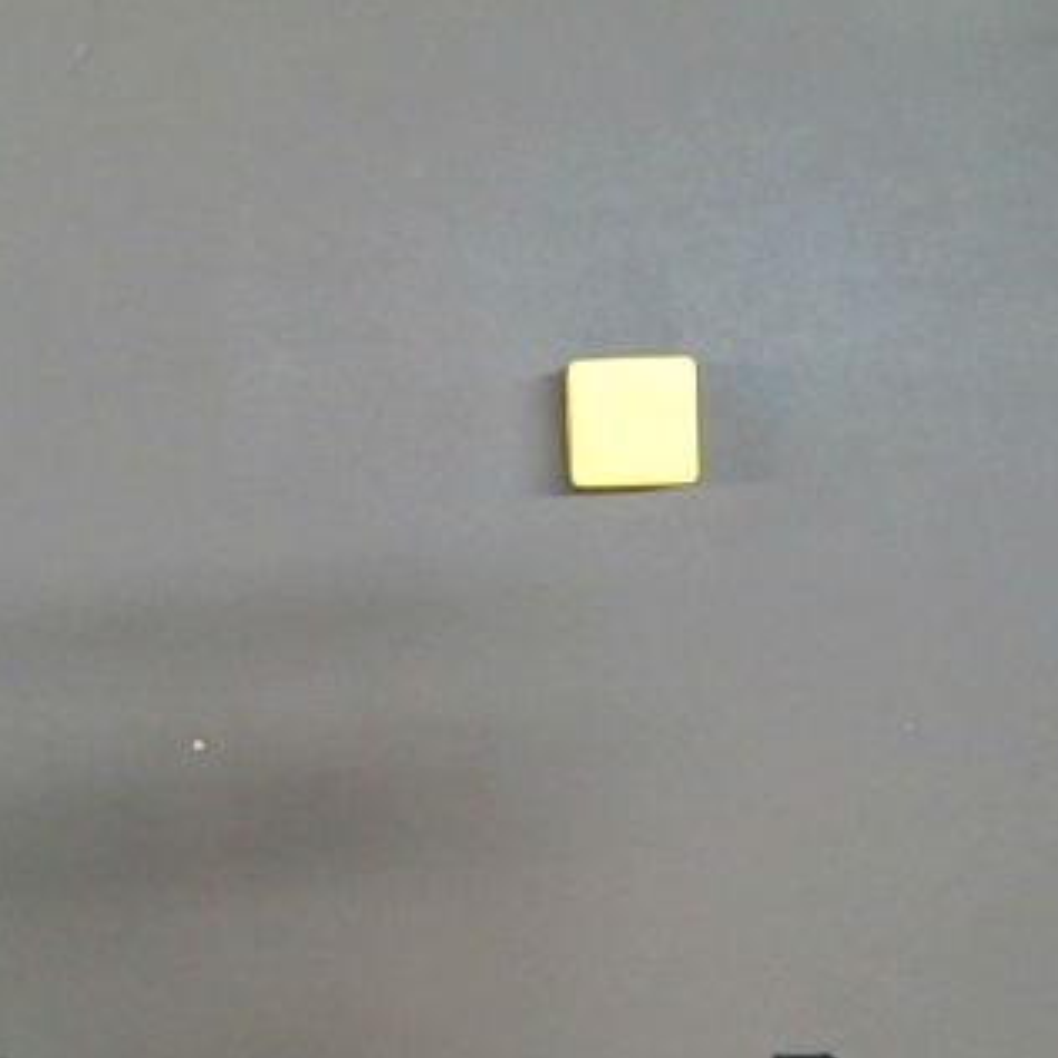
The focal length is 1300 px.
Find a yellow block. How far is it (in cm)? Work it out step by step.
Location: (627, 403)
Endpoints: (567, 421), (698, 421)
Apparent size = 698 - 567 = 131 px
Actual size: about 5.0 cm
Distance from the camera = focal length * actual size / apparent size = 1300 * 5.0 / 131 = 49.6 cm
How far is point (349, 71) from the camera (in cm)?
53.7
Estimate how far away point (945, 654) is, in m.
0.56
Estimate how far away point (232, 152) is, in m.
0.54
